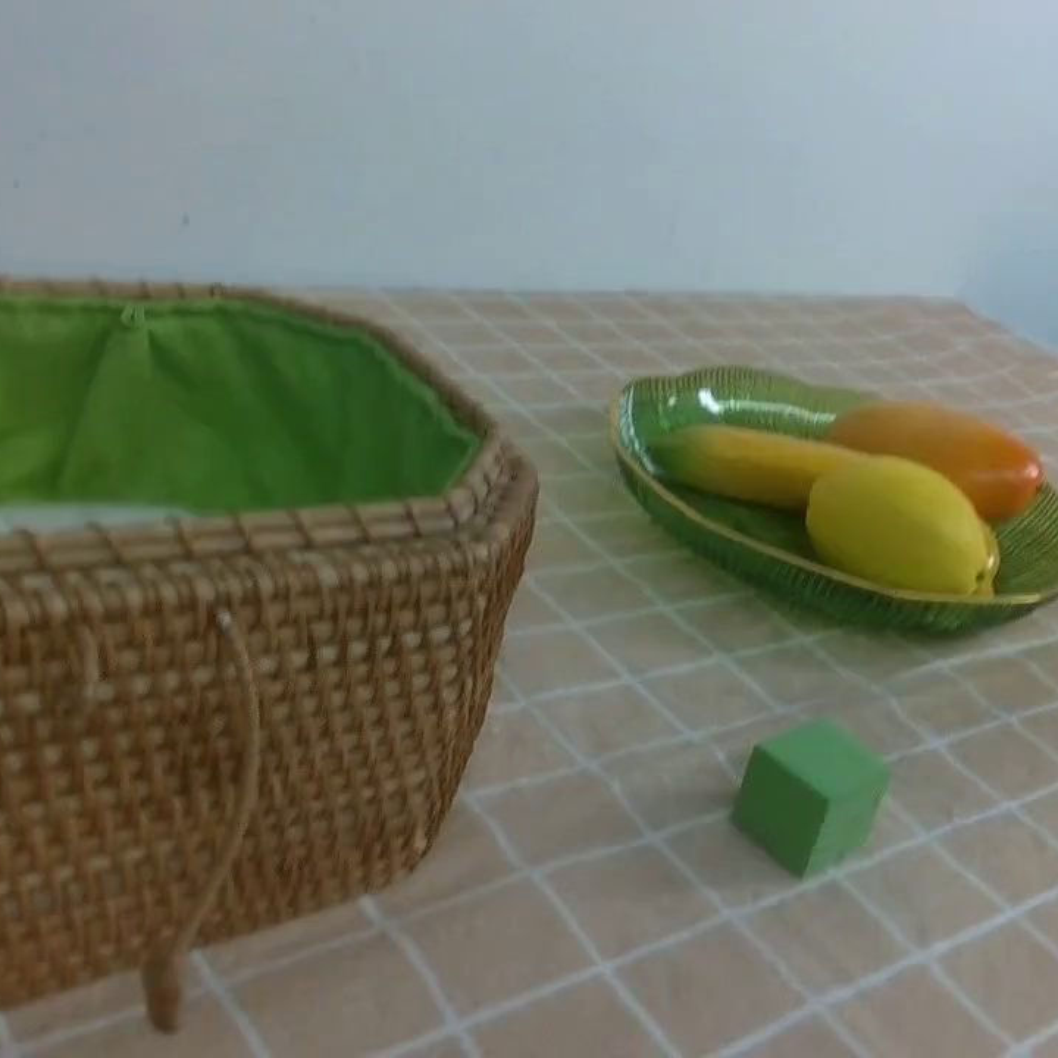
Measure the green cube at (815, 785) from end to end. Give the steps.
Physical size ≈ 5.1 cm
Endpoints: (766, 852), (853, 736)
Apparent size = √((853 − 766)² + (852 − 736)²) = 145 px
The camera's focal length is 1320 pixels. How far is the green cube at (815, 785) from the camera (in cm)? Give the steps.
Distance = focal length × physical size / apparent size = 1320 × 5.1 / 145 = 46.4 cm
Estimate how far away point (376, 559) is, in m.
0.328
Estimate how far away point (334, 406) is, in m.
0.430
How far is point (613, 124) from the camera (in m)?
0.902
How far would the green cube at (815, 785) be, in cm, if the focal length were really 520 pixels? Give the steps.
Distance = focal length × physical size / apparent size = 520 × 5.1 / 145 = 18.3 cm
